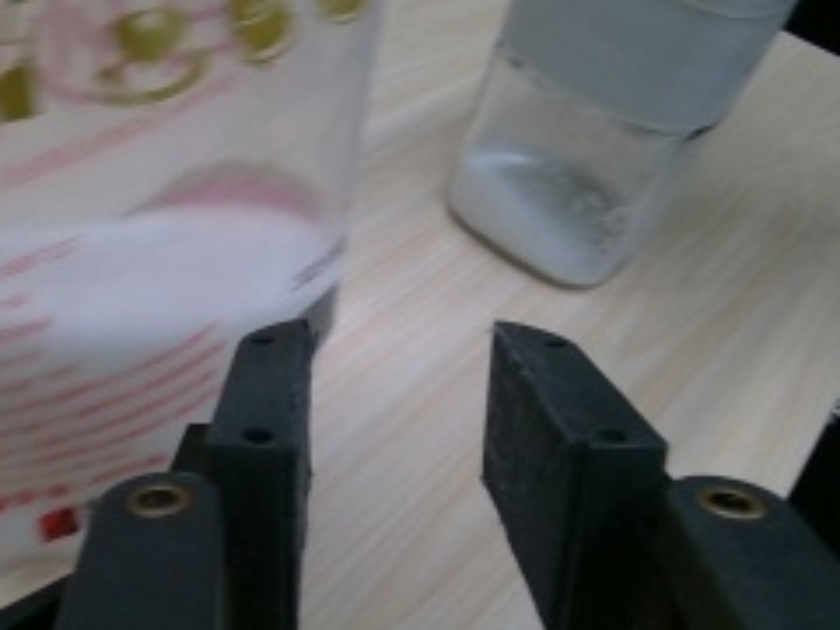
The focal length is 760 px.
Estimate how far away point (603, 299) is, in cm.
27.8
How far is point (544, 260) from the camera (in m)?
0.28
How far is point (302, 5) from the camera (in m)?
0.12
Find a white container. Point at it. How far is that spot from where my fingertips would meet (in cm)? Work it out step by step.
Where the fingertips would meet: pixel (414, 439), depth: about 11.4 cm
White container: pixel (631, 47), depth: about 21.5 cm
Forward = object depth - fingertip depth = 21.5 - 11.4 = 10.1 cm
Right of the fingertips: about 7.1 cm
Down from the fingertips: about -10.5 cm
Distance = sqrt(forward^2 + right^2 + down^2) = sqrt(10.1^2 + 7.1^2 + (-10.5)^2) = 16.2 cm
